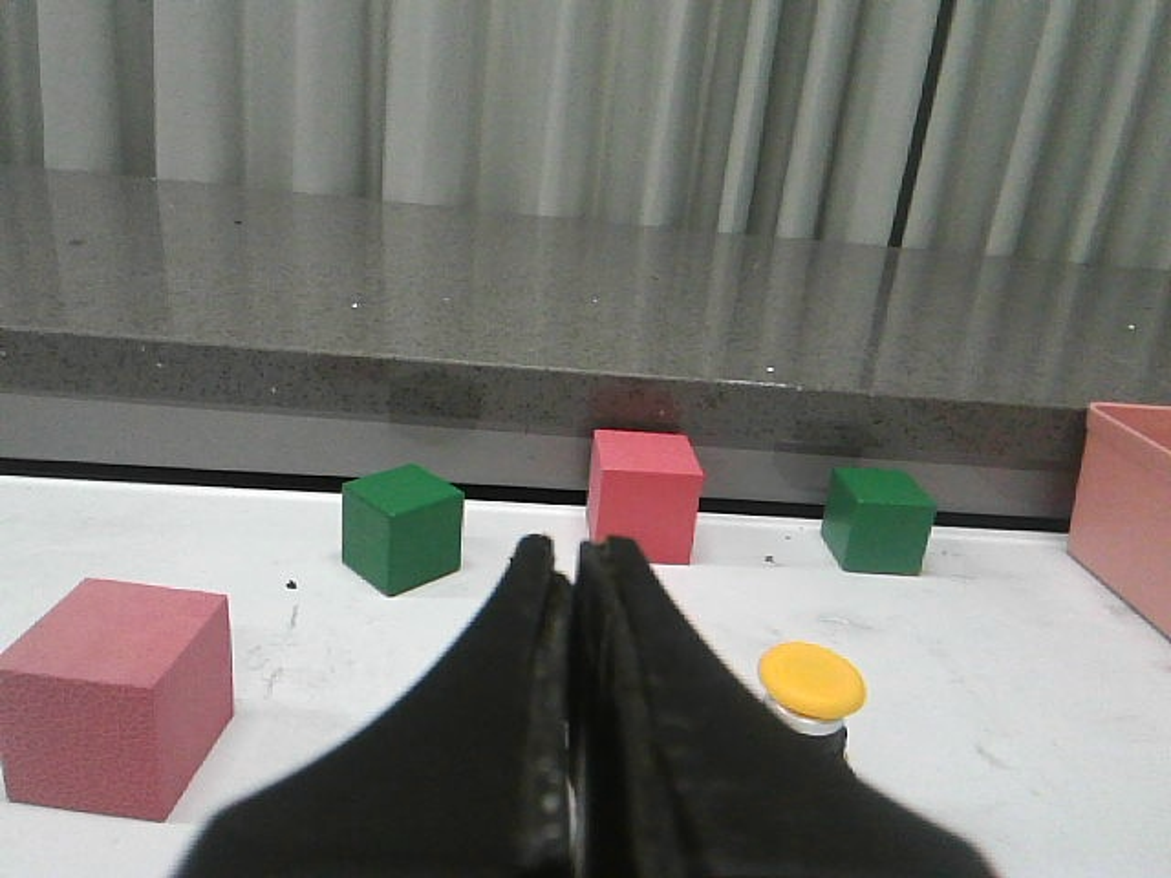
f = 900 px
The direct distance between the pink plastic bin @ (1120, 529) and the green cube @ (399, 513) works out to 43 cm.
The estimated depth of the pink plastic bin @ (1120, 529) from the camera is 54 cm.
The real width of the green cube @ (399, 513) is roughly 6 cm.
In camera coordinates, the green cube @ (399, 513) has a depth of 46 cm.
